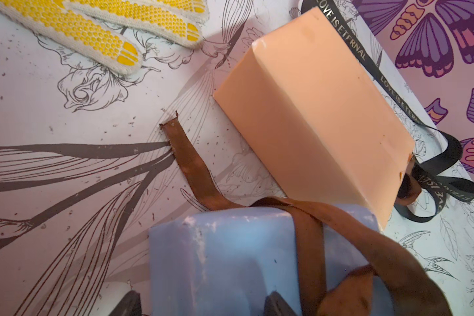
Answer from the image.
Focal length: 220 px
If the brown ribbon near (336, 312) were mistakenly moved to exactly where the black lettered ribbon near (439, 186) is, would it shift to the right or left?
right
Which of the brown ribbon near (336, 312) or the black lettered ribbon near (439, 186) does not have the other one to its right, from the camera's view?
the black lettered ribbon
If the black lettered ribbon near (439, 186) were moved to exactly where the brown ribbon near (336, 312) is, would it look smaller in the photo?
no
Cutting away the image from the bottom up, is the brown ribbon near (336, 312) gone before the black lettered ribbon near (439, 186)?
yes
Which fits the blank to make this false, closer to or farther from: 'the black lettered ribbon near (439, 186) is ___ the camera than the brown ribbon near (336, 312)'?
closer to
